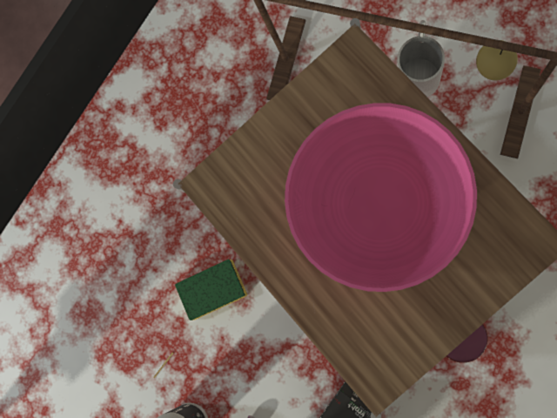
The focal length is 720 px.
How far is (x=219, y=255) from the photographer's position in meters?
1.295

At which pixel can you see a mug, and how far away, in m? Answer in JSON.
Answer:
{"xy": [422, 62], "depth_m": 1.109}

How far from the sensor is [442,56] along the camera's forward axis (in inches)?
39.31

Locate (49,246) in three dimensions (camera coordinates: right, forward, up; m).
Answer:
(-0.433, 1.351, -0.072)

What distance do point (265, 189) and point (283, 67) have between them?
2.263 feet

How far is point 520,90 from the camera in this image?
122.9 cm

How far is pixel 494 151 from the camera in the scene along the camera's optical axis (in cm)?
123.6

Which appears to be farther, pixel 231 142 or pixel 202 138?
pixel 202 138

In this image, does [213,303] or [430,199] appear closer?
[430,199]

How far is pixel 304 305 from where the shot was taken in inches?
25.17

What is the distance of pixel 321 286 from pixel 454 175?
15.1 centimetres

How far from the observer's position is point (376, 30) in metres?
1.296

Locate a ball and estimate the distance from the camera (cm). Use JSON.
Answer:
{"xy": [495, 63], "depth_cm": 99.4}

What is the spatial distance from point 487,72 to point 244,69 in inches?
19.15

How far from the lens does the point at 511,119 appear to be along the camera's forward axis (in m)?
1.226

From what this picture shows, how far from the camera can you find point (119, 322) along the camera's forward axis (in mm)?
1311

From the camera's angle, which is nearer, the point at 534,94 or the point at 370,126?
the point at 370,126

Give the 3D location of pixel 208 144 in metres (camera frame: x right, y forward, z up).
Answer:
(-0.130, 1.323, 0.120)

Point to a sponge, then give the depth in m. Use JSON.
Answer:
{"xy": [211, 289], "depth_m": 1.262}

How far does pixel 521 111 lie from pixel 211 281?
23.91 inches

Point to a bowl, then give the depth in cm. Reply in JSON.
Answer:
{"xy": [380, 197], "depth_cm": 63.5}
